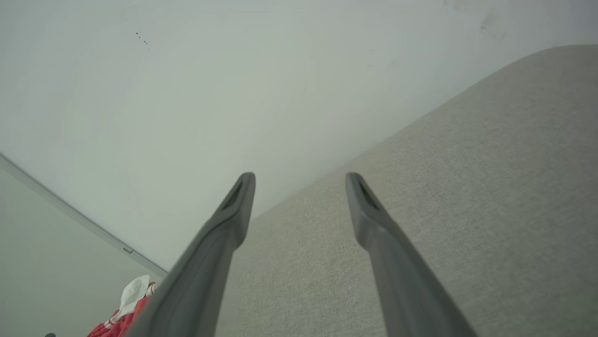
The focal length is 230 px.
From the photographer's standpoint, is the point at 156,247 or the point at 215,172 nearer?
the point at 215,172

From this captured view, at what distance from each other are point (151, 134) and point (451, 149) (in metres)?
0.769

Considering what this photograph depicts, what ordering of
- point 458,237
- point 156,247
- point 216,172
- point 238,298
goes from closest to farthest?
point 458,237, point 238,298, point 216,172, point 156,247

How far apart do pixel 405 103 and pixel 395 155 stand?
281mm

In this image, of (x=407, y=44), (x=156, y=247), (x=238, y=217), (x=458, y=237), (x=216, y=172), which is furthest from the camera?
(x=156, y=247)

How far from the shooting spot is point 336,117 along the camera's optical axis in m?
0.616

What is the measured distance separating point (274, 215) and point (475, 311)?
1.247 feet

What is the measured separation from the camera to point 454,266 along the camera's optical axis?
19.4cm

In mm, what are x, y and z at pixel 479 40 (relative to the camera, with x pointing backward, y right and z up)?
(-496, 412, 285)

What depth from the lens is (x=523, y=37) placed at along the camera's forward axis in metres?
0.482

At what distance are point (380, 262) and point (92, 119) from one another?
927 mm

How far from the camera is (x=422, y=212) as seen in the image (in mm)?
253

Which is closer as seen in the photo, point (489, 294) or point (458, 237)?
point (489, 294)

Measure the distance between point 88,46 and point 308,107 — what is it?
617 mm

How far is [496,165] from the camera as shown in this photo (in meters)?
0.237

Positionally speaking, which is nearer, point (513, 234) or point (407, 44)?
point (513, 234)

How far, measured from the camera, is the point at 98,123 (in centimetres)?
69.6

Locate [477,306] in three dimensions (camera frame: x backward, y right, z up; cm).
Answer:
(-16.4, 13.5, -10.5)

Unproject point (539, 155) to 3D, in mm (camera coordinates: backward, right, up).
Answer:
(-215, 241, 11)

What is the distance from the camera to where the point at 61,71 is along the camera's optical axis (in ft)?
2.050

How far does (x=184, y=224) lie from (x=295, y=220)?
0.641 m

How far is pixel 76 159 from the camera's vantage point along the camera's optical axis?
0.772m

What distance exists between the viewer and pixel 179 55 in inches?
22.69
